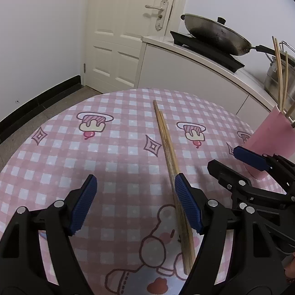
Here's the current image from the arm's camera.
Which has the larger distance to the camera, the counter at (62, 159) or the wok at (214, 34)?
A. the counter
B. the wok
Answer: B. the wok
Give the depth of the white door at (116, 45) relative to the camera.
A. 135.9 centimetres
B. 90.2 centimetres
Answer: B. 90.2 centimetres
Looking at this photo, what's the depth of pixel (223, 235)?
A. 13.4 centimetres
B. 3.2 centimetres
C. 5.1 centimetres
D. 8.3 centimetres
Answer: C. 5.1 centimetres
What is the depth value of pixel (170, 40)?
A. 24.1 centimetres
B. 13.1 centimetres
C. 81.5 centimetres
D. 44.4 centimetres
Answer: D. 44.4 centimetres
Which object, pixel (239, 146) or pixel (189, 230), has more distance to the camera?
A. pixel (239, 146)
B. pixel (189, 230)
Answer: A. pixel (239, 146)
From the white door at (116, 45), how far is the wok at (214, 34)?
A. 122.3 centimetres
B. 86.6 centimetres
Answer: B. 86.6 centimetres
